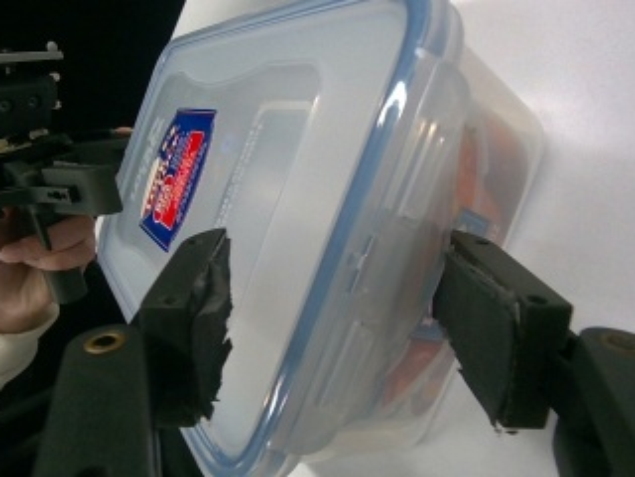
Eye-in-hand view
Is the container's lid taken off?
No, the lid is on.
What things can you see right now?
I see a clear lidded container with things inside, a red and blue sticker, black gripper fingers, another black gripper, a person's hand and a white surface.
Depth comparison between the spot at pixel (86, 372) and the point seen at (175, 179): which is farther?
The point seen at (175, 179).
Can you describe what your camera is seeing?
A clear plastic container with a blue-edged lid and a red and blue sticker sits between my dark gripper fingers over a white surface, with another gripper and a person's hand at the left.
